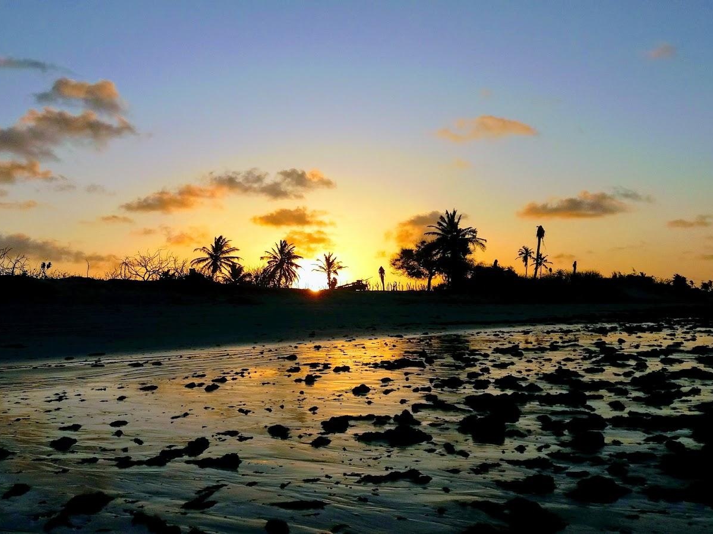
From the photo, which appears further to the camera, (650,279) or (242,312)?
(650,279)

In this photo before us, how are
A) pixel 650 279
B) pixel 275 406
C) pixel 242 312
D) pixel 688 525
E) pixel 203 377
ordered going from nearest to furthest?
pixel 688 525, pixel 275 406, pixel 203 377, pixel 242 312, pixel 650 279

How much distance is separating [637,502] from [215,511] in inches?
122

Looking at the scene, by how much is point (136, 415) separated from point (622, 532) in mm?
6158

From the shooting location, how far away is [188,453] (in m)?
6.49

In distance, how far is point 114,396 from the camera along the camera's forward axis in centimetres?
1024

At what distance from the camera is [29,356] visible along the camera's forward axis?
50.4 ft

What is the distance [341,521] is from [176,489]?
1489 millimetres

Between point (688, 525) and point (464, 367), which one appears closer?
point (688, 525)

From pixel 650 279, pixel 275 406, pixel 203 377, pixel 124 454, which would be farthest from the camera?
pixel 650 279

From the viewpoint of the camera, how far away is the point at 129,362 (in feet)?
48.8

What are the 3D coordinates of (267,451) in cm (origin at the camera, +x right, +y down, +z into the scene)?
(-89, 183, 673)

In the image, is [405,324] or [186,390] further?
[405,324]

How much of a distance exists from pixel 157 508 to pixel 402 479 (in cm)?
200

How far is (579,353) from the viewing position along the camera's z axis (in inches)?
695

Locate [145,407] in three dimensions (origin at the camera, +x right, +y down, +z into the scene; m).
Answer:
(-2.89, 1.93, 9.20)

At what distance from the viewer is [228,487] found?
213 inches

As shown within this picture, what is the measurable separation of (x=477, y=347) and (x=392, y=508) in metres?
14.5

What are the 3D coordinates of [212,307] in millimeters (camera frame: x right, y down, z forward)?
(-5724, 1598, 26819)

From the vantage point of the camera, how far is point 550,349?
61.0 feet

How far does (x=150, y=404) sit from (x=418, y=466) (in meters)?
4.74

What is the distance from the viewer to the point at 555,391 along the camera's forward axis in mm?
10919

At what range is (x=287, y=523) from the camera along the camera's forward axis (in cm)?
456
